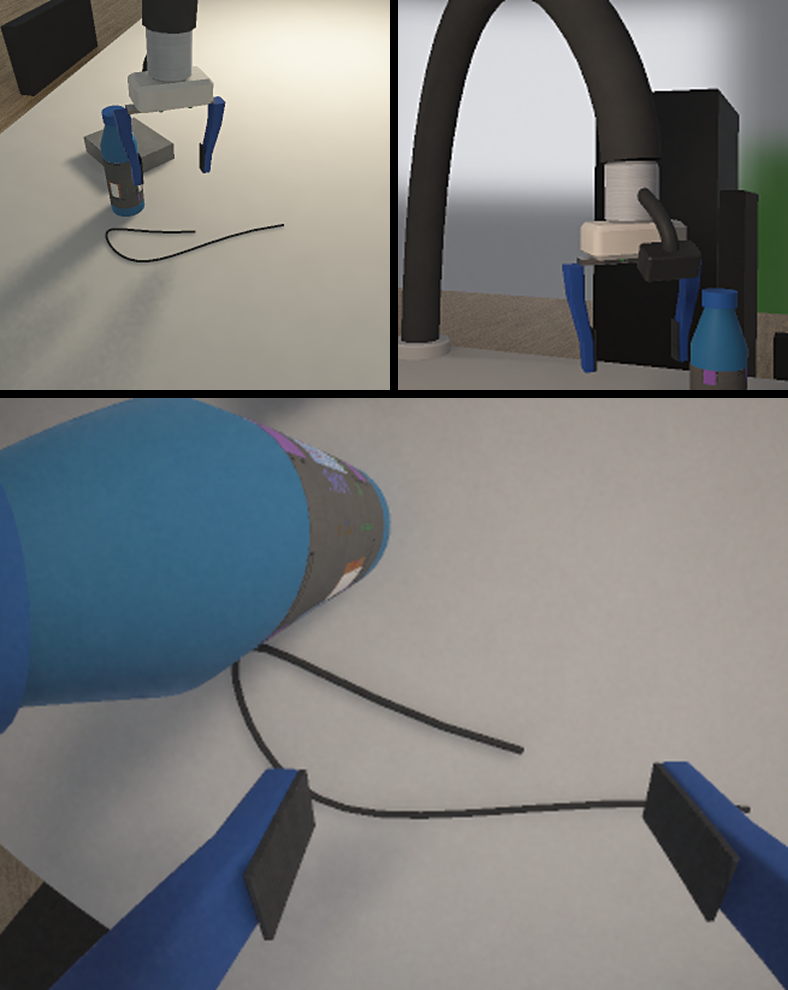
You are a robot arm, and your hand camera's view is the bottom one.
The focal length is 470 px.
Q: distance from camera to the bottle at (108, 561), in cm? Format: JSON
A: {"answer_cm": 3.9}
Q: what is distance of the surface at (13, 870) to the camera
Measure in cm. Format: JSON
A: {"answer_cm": 127.3}
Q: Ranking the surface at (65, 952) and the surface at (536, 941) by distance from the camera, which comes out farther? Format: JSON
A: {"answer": "surface at (65, 952)"}
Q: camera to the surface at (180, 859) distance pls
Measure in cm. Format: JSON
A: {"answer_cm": 23.3}
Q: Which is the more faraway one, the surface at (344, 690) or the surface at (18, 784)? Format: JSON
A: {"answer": "surface at (18, 784)"}
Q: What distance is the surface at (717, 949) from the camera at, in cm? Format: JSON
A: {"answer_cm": 21.2}
